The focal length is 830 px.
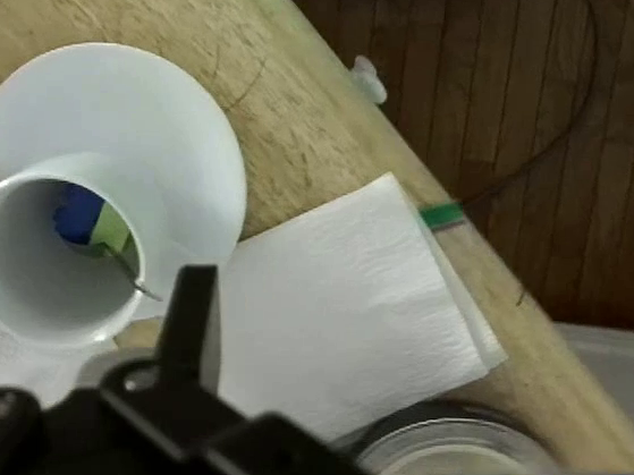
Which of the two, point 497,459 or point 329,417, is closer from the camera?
point 497,459

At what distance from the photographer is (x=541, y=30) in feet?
4.679

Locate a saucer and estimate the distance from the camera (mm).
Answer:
(110, 90), 485 mm

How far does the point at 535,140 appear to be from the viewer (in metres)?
1.481

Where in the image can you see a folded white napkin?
(338, 307)

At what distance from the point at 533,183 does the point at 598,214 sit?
0.427ft

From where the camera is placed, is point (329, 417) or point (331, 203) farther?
point (329, 417)

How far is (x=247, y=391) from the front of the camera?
1.789 feet

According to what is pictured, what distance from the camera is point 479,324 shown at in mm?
526

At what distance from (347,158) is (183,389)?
398 millimetres

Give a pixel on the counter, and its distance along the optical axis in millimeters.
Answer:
(547, 367), 536 millimeters

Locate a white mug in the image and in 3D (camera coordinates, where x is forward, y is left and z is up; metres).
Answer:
[50,260], at (0.471, 0.152, -0.013)

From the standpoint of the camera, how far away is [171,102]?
486 millimetres

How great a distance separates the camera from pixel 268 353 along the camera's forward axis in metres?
0.537

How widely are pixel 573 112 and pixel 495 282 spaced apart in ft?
3.373

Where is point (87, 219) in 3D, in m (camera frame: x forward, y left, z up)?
(0.478, 0.133, 0.011)

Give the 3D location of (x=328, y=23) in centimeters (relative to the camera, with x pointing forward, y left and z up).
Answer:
(143.9, -2.0, 37.5)

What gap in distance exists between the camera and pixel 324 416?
1.798 ft

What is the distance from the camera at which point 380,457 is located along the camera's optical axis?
0.522m

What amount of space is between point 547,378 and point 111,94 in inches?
12.69

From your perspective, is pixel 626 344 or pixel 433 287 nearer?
pixel 433 287
